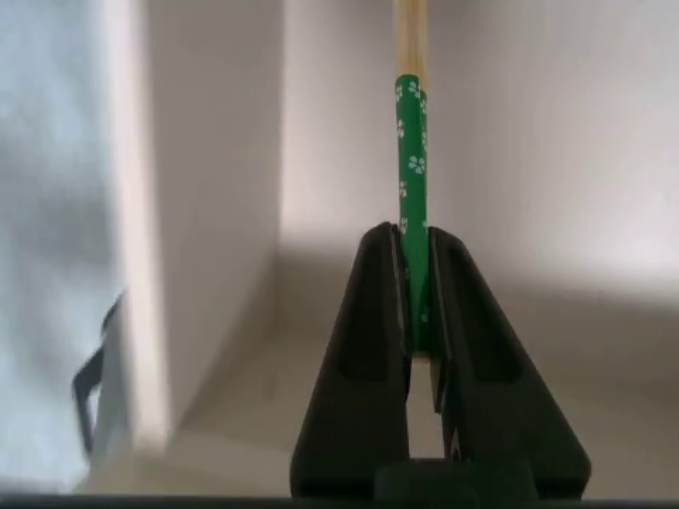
Q1. Depth reading at the spot at (515, 146) (metres)?
A1. 0.287 m

Q2. Depth reading at the spot at (573, 338) (metres)?
A2. 0.309 m

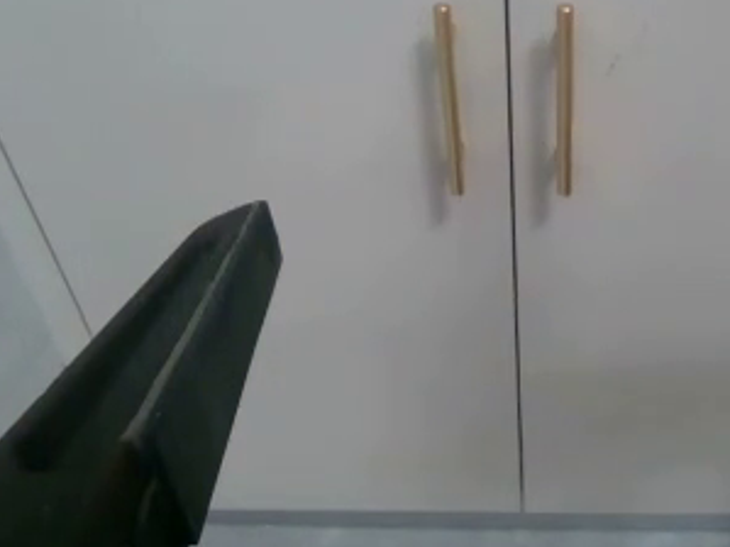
Q3. Depth reading at the spot at (399, 514) (metres)?
A3. 0.992 m

Q4. Depth reading at the spot at (499, 162) (metres)?
A4. 0.596 m

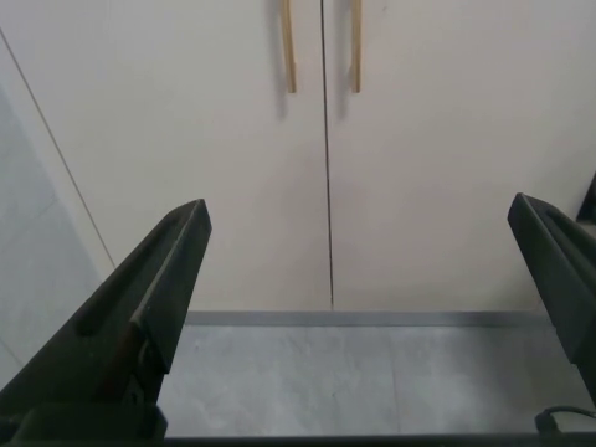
Q5. Depth reading at the spot at (44, 58) (metres)?
A5. 0.540 m

Q6. Depth reading at the spot at (533, 405) (metres)?
A6. 0.695 m

